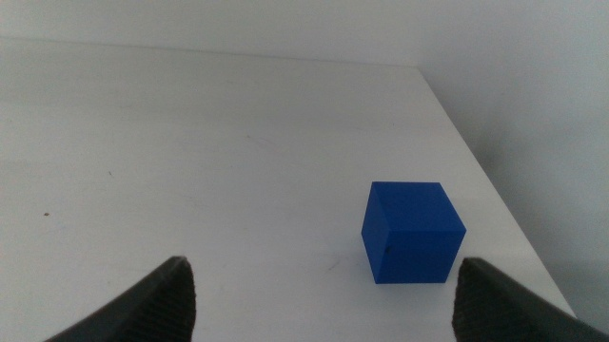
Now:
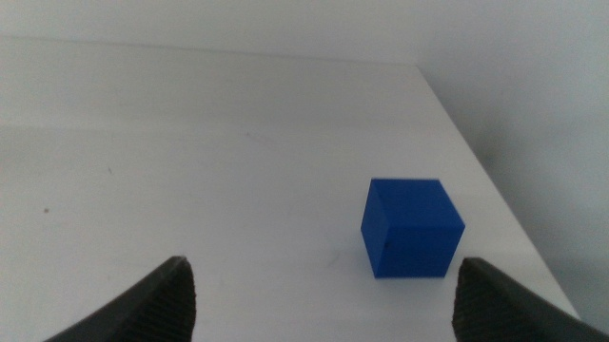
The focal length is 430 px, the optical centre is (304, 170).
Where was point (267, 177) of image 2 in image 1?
[268, 180]
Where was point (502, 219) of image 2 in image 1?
[503, 223]
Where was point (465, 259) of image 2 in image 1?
on the gripper
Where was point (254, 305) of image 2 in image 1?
[254, 309]
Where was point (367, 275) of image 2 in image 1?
[368, 280]
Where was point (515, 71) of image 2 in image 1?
[515, 74]
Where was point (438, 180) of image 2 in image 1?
[439, 184]
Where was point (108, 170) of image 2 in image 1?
[108, 173]
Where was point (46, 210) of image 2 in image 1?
[46, 214]
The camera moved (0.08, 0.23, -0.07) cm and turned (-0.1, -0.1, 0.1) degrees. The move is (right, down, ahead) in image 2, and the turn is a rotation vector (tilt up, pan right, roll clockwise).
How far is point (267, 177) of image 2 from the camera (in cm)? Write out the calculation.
Match in image 1: (268, 180)
Lens distortion: small
With the camera's turn undone = (268, 180) rotated by (0.1, 0.1, -0.1) degrees = (269, 179)
Disparity in x = 269 - 267 = 2 px, too small to triangulate
Estimated depth ~ 38.4 cm
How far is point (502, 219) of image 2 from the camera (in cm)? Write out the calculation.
Match in image 1: (503, 223)
Lens distortion: small
With the camera's turn undone = (503, 223) rotated by (0.1, 0.1, -0.1) degrees = (504, 222)
Disparity in y = 222 - 219 = 3 px, too small to triangulate
Estimated depth ~ 36.8 cm
